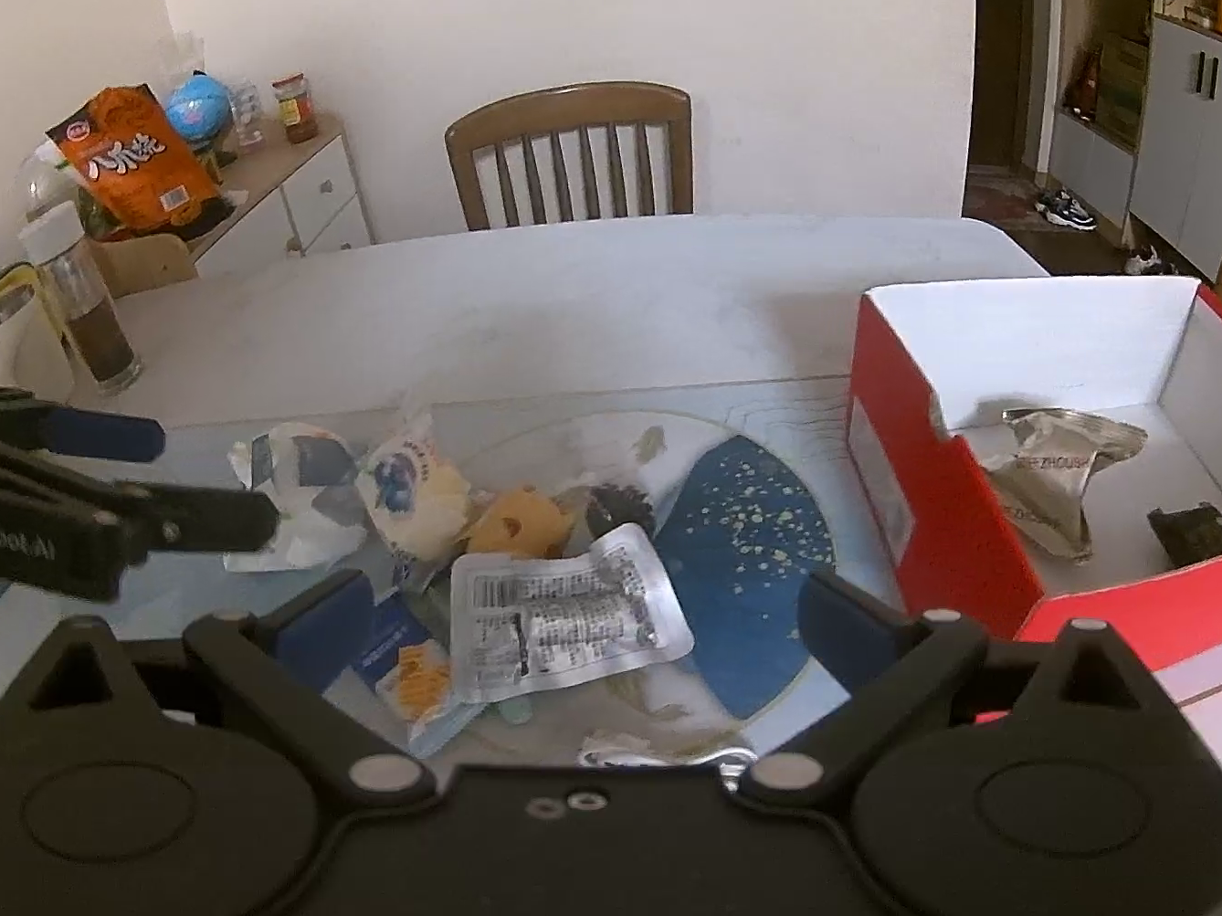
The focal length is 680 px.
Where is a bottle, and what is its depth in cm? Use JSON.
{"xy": [89, 316], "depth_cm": 54.2}
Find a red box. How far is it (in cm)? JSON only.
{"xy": [933, 517], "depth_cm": 27.6}
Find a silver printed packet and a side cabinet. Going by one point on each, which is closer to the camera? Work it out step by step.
Silver printed packet: at (568, 608), depth ≈ 30.1 cm
Side cabinet: at (276, 197), depth ≈ 99.7 cm
Compare the depths: 30.1 < 99.7
Closer to the camera: silver printed packet
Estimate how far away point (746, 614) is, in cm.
32.6
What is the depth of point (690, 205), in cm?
126.7
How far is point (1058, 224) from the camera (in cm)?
218.3
